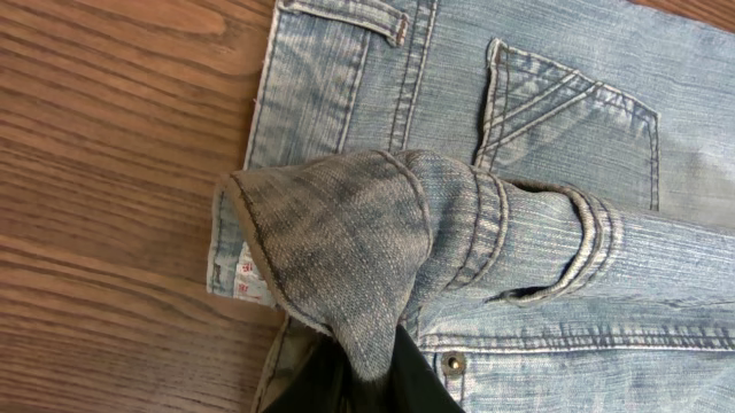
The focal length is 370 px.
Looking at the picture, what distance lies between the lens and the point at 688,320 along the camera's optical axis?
218 millimetres

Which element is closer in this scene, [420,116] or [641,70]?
[420,116]

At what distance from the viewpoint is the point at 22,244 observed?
0.160m

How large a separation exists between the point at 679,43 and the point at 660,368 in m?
0.191

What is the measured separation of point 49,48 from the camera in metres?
0.158

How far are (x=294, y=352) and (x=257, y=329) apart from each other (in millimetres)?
21

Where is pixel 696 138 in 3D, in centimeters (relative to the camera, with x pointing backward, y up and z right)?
(-22.2, 4.2, 19.7)

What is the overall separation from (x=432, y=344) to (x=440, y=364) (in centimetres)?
1.2

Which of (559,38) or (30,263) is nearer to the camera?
(30,263)

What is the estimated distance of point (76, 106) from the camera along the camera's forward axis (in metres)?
0.161

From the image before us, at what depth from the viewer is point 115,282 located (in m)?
0.168

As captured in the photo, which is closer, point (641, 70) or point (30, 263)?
point (30, 263)

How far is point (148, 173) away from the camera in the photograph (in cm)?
16.8

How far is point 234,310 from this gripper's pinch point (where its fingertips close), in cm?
10.6

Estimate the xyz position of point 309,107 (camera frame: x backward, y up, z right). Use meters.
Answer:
(-0.178, 0.048, -0.029)

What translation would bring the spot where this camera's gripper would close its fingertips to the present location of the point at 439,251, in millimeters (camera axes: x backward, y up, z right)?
(-44, 17, 27)

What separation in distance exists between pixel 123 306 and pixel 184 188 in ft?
0.199

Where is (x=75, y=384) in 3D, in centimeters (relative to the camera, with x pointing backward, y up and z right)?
(-16.8, -8.0, -13.3)

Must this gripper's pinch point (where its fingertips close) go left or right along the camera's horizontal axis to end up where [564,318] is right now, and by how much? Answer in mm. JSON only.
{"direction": "right", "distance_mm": 107}

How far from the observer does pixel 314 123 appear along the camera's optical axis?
17.9cm

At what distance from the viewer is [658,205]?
0.219 m

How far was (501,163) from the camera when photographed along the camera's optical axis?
197mm

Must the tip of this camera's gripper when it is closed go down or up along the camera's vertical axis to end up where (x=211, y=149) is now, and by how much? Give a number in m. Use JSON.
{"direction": "up", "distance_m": 0.061}

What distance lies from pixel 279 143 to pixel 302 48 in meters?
0.046

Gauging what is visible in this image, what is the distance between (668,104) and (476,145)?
0.127 meters
